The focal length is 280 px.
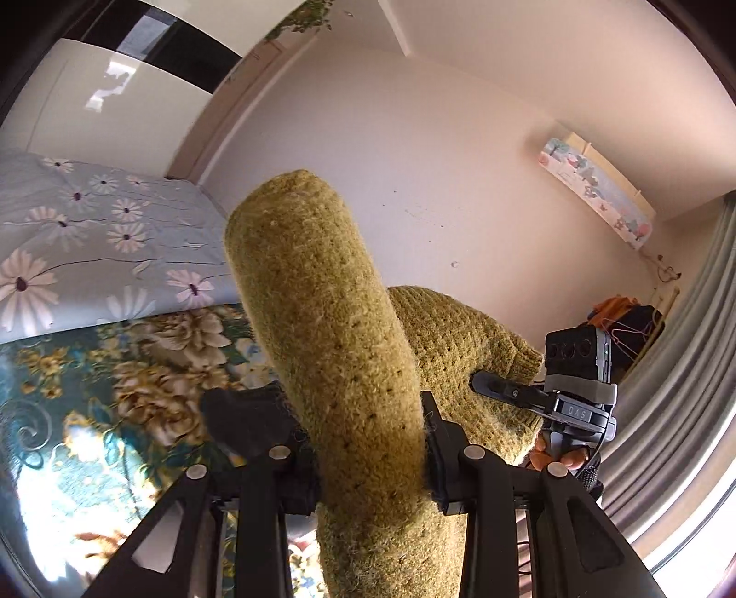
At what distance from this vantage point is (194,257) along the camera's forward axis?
2.213 feet

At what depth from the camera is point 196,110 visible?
1.029 metres

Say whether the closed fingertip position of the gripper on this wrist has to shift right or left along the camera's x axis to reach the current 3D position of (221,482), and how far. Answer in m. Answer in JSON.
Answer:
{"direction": "left", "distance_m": 0.045}

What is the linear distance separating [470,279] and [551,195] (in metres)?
0.806

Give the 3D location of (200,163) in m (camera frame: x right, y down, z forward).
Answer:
(-2.008, -1.851, 2.443)

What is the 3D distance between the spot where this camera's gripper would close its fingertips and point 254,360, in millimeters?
593

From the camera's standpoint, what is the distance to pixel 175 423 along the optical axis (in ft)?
1.226

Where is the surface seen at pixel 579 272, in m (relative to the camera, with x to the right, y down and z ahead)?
(1.292, -0.322, 1.410)

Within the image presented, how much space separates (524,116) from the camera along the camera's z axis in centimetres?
137.2

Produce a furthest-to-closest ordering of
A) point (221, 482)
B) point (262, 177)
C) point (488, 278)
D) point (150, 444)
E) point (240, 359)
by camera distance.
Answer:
point (262, 177) > point (488, 278) > point (240, 359) > point (150, 444) > point (221, 482)

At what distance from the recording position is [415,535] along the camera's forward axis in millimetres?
78

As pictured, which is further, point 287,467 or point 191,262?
point 191,262

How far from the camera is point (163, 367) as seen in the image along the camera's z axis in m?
0.437

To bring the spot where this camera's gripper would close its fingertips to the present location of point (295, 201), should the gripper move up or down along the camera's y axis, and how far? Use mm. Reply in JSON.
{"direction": "up", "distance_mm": 77}

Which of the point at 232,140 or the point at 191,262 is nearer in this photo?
the point at 191,262

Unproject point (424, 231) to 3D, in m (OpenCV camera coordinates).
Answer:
(0.340, -0.608, 1.778)

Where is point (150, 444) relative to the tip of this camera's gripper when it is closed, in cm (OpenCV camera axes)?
(-34.7, 15.4, 17.8)

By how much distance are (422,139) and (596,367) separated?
2.037m

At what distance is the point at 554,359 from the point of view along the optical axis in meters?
0.243

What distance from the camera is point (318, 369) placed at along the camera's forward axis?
0.260ft

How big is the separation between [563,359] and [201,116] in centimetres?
356.2

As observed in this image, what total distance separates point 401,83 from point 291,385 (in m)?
2.544

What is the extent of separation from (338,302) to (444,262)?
1773mm

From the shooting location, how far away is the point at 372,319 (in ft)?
0.284

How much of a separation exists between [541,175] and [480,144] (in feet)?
1.522

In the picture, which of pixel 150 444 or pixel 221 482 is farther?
pixel 150 444

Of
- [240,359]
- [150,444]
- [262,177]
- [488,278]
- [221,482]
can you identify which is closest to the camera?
[221,482]
